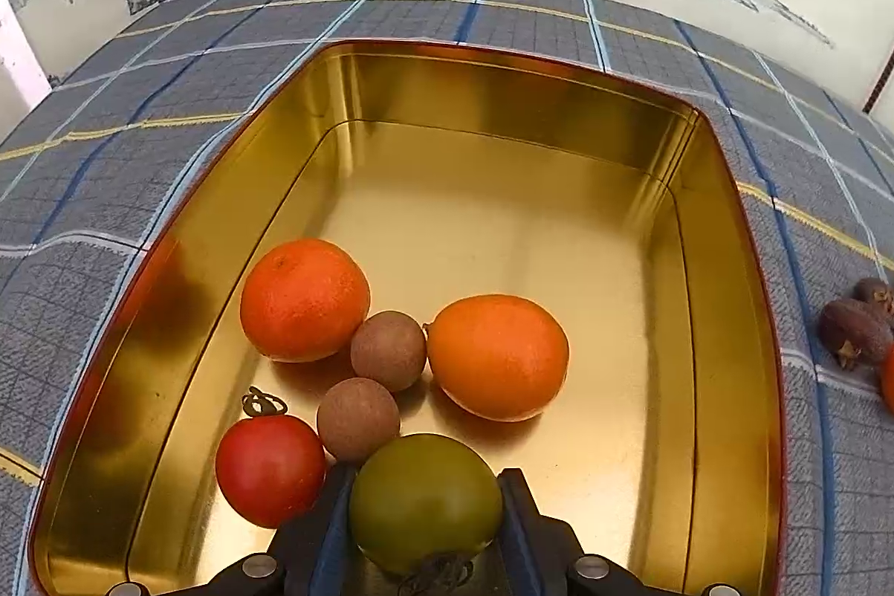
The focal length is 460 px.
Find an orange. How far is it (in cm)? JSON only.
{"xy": [303, 302], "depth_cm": 12.4}
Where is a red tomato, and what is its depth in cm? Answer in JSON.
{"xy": [270, 462], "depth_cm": 10.7}
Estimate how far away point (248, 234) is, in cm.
16.3
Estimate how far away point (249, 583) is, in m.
0.07
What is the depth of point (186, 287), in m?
0.13
